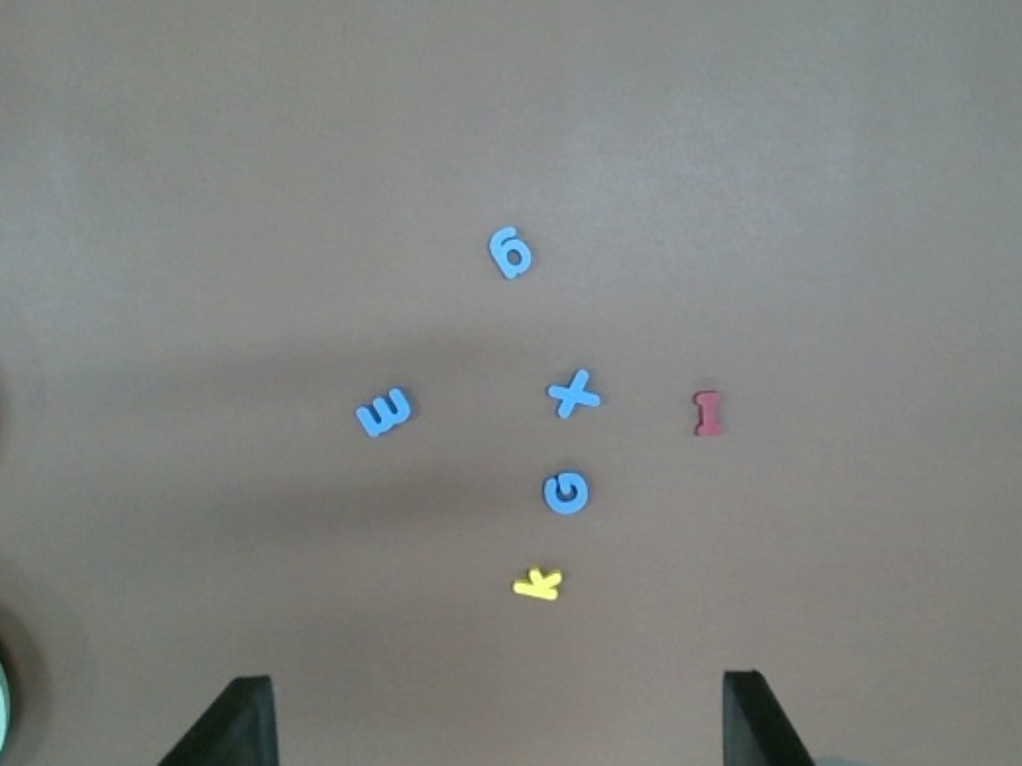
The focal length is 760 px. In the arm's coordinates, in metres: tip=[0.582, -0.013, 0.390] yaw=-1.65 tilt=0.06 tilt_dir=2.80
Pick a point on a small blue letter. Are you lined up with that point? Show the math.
Small blue letter: pixel (378, 419)
Spot straight below the gripper: (539, 395)
Gap right in the picture ≈ -0.116 m
Gap up in the picture ≈ -0.015 m
Picture right, in the arm's axes = (cos(yaw), sin(yaw)) = (cos(-1.65), sin(-1.65)) = (-0.079, -0.997)
Picture up, in the arm's axes = (-sin(yaw), cos(yaw)) = (0.997, -0.079)
Move = gap right * picture right + gap up * picture up = -0.116 * (-0.079, -0.997) + (-0.015) * (0.997, -0.079) = (-0.006, 0.117) m
New position = tip + move = (0.582, -0.013) + (-0.006, 0.117) = (0.576, 0.104) m
Length of the move = sqrt((-0.006)^2 + 0.117^2) = 0.117 m
Lined up (within 0.02 m)? 0.117 >= 0.02, so no
